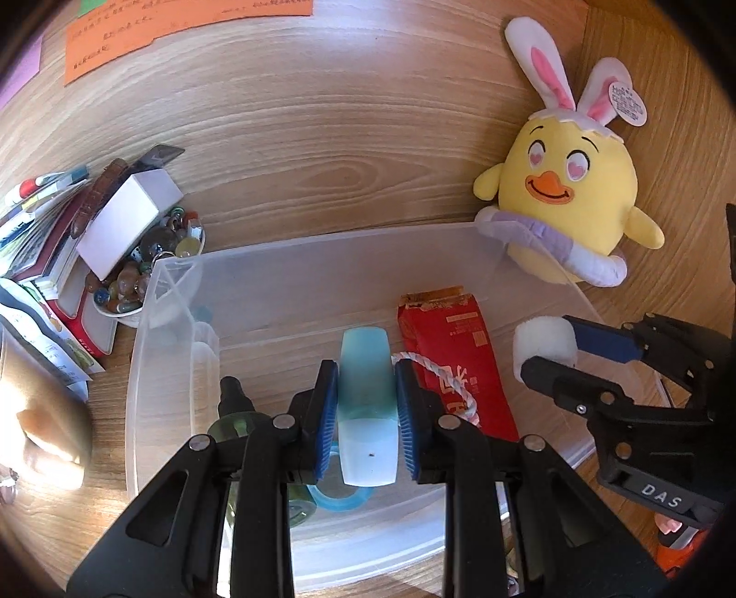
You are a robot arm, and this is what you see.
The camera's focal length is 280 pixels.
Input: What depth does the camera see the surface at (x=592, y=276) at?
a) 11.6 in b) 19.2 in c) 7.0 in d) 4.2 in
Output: c)
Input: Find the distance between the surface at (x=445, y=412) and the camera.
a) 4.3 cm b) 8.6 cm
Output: b)
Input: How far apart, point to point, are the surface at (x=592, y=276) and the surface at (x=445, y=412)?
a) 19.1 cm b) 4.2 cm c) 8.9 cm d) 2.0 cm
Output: a)
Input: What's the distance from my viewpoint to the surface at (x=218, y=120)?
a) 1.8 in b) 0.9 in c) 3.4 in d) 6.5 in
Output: d)
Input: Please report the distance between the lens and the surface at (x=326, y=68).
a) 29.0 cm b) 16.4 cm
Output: b)
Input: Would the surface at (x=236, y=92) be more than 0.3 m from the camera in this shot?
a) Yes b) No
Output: b)
